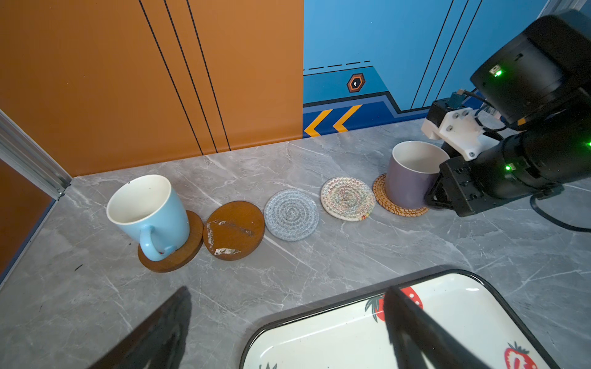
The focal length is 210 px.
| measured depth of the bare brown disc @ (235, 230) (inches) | 14.5 |
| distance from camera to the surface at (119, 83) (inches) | 16.0 |
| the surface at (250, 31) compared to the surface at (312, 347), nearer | surface at (312, 347) |
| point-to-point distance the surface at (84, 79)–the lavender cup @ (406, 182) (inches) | 24.1 |
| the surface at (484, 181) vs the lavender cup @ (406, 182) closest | surface at (484, 181) |
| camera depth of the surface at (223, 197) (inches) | 17.1 |
